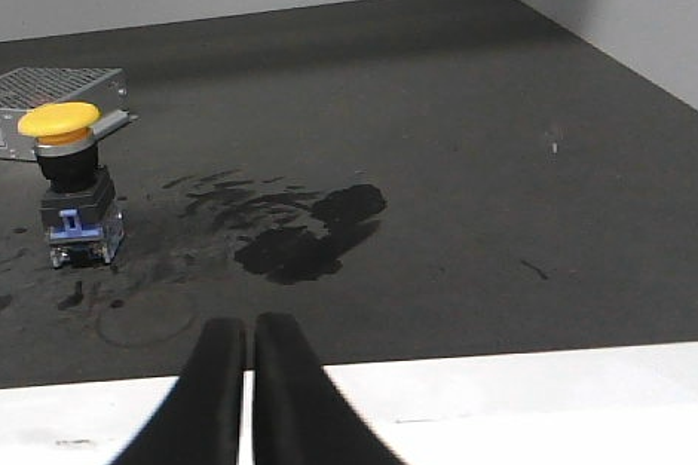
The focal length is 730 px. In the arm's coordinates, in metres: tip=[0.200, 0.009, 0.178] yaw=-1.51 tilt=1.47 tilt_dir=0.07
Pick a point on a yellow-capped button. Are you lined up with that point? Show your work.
Yellow-capped button: pixel (61, 122)
Spot straight below the gripper: below the picture
Gap right in the picture ≈ -0.088 m
Gap up in the picture ≈ 0.225 m
Picture right, in the arm's axes = (cos(yaw), sin(yaw)) = (cos(-1.51), sin(-1.51)) = (0.061, -0.998)
Picture up, in the arm's axes = (-sin(yaw), cos(yaw)) = (0.998, 0.061)
Move = gap right × picture right + gap up × picture up = -0.088 × (0.061, -0.998) + 0.225 × (0.998, 0.061) = (0.219, 0.102) m
Target = tip + move = (0.200, 0.009) + (0.219, 0.102) = (0.419, 0.111) m
Length of the move = √(0.219² + 0.102²) = 0.242 m
Lined up (within 0.02 m)? 0.242 ≥ 0.02, so no
